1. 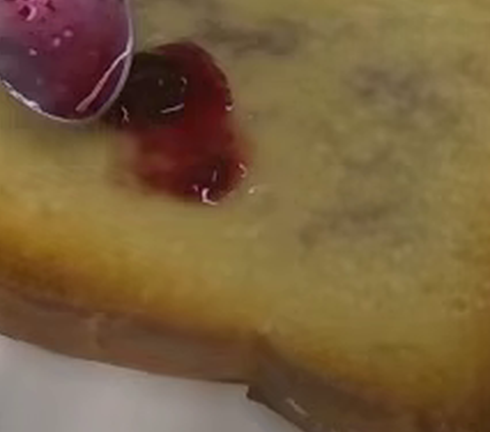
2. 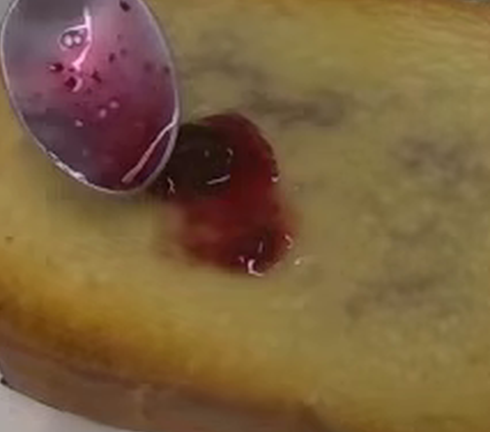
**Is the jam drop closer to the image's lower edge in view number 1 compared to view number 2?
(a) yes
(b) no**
b

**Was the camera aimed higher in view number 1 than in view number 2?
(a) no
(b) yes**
a

